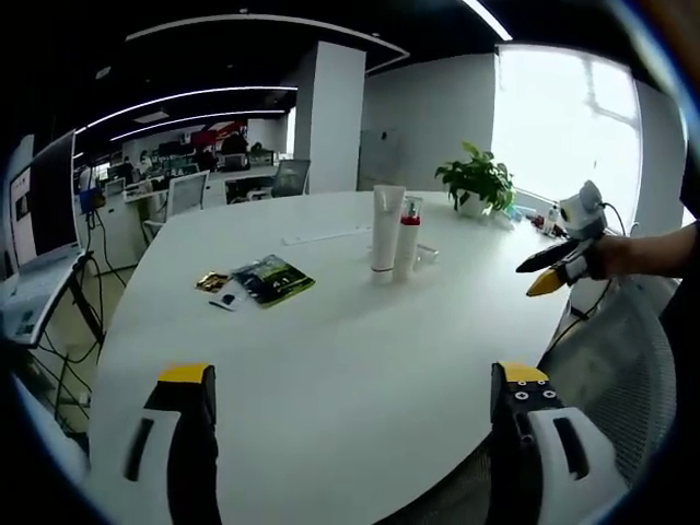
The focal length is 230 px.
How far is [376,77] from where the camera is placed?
122.40 inches

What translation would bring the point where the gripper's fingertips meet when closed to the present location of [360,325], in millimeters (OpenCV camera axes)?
(11, 44, 214)

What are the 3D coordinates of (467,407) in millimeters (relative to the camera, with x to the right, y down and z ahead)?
(133, 171, 208)

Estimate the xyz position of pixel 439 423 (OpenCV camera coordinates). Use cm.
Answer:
(9.2, 17.5, 19.3)

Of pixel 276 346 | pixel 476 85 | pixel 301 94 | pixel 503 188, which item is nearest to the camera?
pixel 276 346

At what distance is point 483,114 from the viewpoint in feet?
6.31

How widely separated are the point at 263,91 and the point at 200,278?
5973 millimetres

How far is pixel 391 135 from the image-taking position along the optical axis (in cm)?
314.9

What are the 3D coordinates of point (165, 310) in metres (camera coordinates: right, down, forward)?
(-0.342, 0.087, 0.308)

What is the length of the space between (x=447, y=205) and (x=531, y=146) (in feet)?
5.33

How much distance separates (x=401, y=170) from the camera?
321.1cm

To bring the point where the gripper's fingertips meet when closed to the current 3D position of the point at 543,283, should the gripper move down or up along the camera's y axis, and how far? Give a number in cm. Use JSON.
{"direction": "up", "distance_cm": 2.3}

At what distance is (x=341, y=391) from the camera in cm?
23.4

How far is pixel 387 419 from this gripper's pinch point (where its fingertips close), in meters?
0.15

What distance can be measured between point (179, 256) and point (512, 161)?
9.117ft

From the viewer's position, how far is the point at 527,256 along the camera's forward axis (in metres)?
0.63

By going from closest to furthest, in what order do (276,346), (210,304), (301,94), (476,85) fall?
(276,346) → (210,304) → (476,85) → (301,94)

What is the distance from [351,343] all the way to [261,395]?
0.457 feet

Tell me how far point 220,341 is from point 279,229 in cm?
45.6

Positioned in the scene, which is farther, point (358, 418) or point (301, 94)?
point (301, 94)

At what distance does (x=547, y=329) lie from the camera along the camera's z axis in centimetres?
31.5

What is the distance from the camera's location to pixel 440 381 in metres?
0.25

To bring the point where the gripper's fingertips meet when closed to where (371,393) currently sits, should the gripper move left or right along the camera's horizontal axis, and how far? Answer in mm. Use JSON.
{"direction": "right", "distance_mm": 22}

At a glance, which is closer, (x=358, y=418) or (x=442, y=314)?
(x=358, y=418)

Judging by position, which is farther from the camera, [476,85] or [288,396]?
[476,85]

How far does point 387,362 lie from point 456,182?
96.9cm

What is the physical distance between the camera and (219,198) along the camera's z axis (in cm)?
198.3
